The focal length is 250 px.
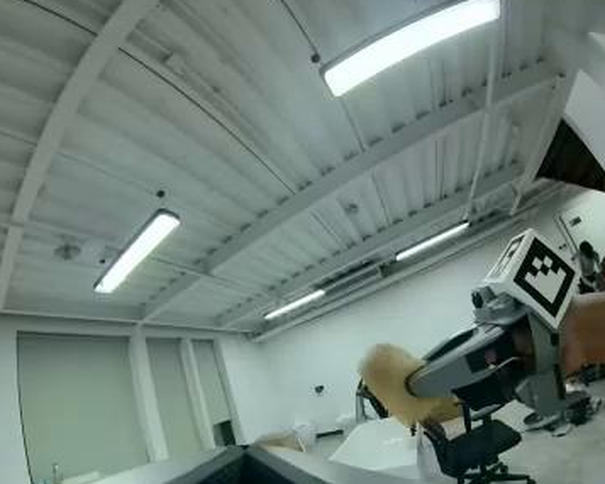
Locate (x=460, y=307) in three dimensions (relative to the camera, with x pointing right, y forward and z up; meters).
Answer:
(3.082, 4.675, -1.078)

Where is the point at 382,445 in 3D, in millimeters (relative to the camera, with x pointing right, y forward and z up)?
(964, 2147, -2042)

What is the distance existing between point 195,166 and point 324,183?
3.805 ft

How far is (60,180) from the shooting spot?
1.295 meters

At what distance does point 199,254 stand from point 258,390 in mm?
3546

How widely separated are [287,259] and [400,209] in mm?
1711

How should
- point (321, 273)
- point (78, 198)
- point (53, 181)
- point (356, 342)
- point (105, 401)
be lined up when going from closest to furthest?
point (53, 181) < point (78, 198) < point (105, 401) < point (321, 273) < point (356, 342)

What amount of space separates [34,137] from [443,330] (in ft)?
19.692

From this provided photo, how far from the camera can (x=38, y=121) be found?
97.3 centimetres

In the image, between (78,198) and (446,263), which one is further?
(446,263)

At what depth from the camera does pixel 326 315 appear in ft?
17.868

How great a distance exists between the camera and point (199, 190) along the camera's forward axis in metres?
2.023

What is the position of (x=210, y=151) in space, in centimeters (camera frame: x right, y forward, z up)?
(-62.1, 179.3, 67.5)

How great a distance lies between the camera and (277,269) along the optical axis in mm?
3855

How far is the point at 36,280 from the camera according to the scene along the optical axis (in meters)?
1.718

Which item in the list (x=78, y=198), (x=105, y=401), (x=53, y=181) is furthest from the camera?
(x=105, y=401)

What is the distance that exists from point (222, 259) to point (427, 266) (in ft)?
13.524

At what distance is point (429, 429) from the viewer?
1537mm

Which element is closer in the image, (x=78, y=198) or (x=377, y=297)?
(x=78, y=198)

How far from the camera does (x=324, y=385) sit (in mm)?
4883

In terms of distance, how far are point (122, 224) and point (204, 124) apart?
43.09 inches

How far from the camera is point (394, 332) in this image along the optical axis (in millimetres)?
4887

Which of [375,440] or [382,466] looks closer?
[382,466]
